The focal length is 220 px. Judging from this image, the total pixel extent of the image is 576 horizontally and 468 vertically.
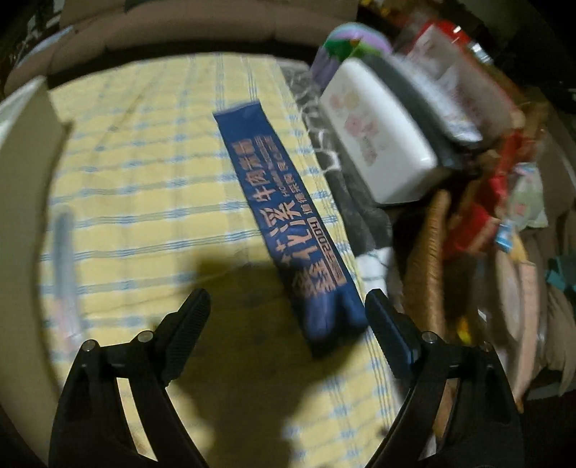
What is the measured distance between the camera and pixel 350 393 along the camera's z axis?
14.7cm

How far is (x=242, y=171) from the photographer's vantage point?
0.634 feet

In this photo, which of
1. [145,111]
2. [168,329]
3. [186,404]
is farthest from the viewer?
[145,111]

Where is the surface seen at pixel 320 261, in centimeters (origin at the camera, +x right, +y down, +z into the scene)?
(2.6, 2.3, 17.0)

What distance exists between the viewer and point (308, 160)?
0.747 ft

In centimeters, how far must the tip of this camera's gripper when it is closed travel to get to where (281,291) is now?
3.9

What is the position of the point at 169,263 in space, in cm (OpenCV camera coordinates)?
(-8.7, 2.3, 14.8)

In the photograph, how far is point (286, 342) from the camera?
6.03 inches

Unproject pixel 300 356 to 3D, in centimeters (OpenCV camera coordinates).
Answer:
(1.0, 9.5, 15.2)

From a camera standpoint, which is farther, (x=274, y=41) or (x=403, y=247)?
(x=274, y=41)

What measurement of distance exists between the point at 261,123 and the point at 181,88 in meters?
0.126

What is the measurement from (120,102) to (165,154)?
13.0 cm

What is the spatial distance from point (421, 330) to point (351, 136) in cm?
19.6

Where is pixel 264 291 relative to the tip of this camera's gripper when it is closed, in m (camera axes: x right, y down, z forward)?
(-0.017, 0.010, 0.033)

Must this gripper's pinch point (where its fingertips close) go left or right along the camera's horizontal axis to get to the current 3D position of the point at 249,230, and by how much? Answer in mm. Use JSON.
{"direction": "left", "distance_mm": 30}

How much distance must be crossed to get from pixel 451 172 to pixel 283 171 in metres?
0.161

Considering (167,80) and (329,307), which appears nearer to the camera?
(329,307)

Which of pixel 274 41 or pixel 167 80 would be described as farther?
pixel 274 41

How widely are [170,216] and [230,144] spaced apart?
9.3 cm

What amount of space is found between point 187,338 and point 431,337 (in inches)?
3.81

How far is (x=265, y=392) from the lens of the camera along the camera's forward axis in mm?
134

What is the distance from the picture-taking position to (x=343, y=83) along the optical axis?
0.202 metres

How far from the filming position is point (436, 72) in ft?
0.593

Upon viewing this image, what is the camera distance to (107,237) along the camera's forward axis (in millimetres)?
136

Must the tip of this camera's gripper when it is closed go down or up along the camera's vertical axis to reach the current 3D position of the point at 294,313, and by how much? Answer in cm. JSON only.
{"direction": "down", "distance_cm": 2.8}

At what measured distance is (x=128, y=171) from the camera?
0.530 ft

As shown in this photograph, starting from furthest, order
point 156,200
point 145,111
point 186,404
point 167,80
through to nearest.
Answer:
point 167,80 → point 145,111 → point 156,200 → point 186,404
